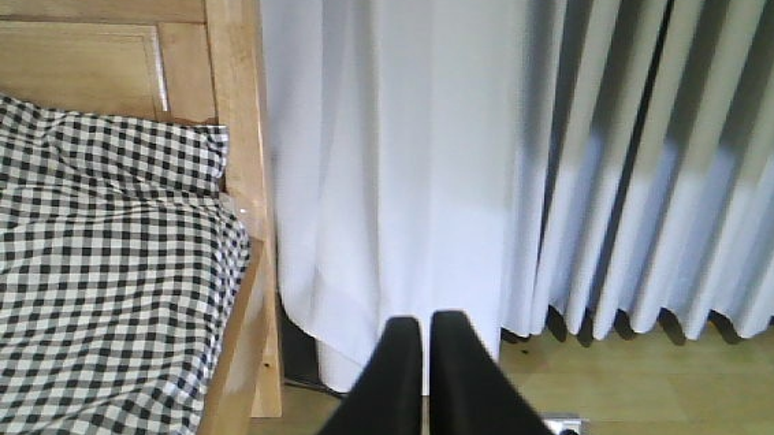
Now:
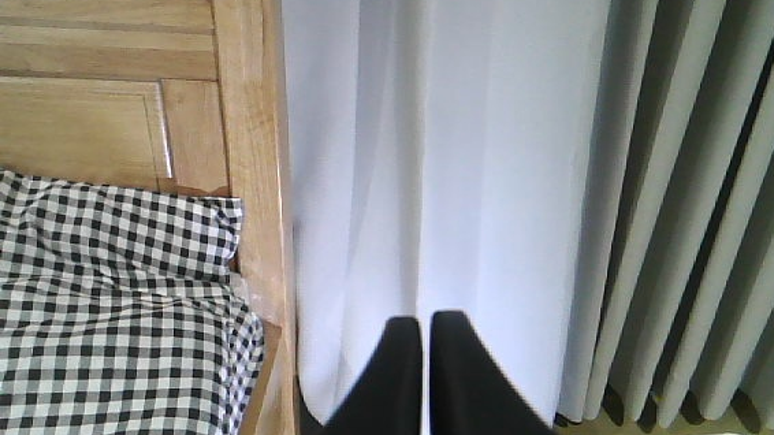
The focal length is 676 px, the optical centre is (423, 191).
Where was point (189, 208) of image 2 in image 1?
[183, 134]
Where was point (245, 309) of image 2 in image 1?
[233, 218]
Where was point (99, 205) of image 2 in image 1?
[107, 130]
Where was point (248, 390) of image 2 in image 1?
[237, 282]
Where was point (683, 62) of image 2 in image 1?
[597, 11]
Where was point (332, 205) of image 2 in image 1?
[304, 138]
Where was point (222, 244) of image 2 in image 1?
[211, 164]
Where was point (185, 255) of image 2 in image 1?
[181, 172]
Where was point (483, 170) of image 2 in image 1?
[431, 104]
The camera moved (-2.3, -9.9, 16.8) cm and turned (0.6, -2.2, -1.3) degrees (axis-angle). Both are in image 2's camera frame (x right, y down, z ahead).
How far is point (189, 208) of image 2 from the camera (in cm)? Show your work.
Same point in image 1: (183, 134)
Lens distortion: small
With the camera's turn undone = (183, 134) rotated by (-0.6, 2.2, 1.3) degrees = (213, 137)
Shift in y = 137 - 208 = -71 px
Pixels from centre = 137 - 191 = -54 px
Depth = (focal length * move down - pixels from centre * move ahead) / shift = (676 * (-9.9) - (-54) * 16.8) / (-71) = (-6692.4 - (-907.2)) / (-71) = -5785.2 / (-71) = 81.5 cm
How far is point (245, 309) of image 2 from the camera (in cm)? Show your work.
Same point in image 1: (233, 218)
Lens distortion: small
With the camera's turn undone = (233, 218) rotated by (-0.6, 2.2, 1.3) degrees = (260, 221)
Shift in y = 221 - 309 = -88 px
Pixels from centre = 221 - 191 = 30 px
Depth = (focal length * move down - pixels from centre * move ahead) / shift = (676 * (-9.9) - 30 * 16.8) / (-88) = (-6692.4 - 504) / (-88) = -7196.4 / (-88) = 81.8 cm
